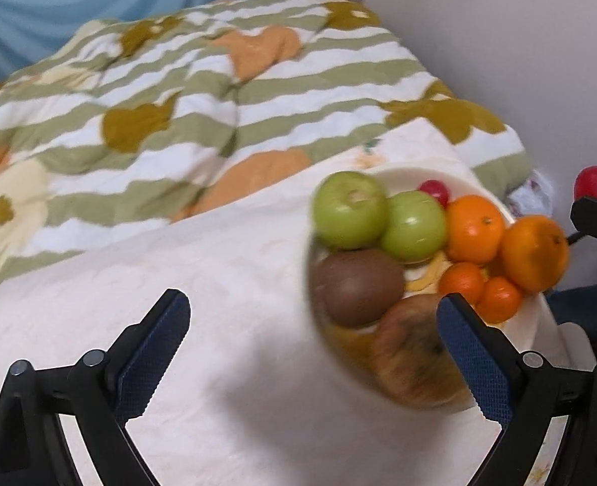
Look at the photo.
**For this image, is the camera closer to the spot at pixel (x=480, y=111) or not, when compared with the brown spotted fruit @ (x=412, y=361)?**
No

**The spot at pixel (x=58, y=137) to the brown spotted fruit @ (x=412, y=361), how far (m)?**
~0.759 meters

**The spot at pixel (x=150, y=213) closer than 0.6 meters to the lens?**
Yes

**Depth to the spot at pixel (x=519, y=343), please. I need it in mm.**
~184 millimeters

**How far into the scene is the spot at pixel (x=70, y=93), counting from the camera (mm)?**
~556 millimeters

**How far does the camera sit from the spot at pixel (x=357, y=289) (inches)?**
~7.6 inches

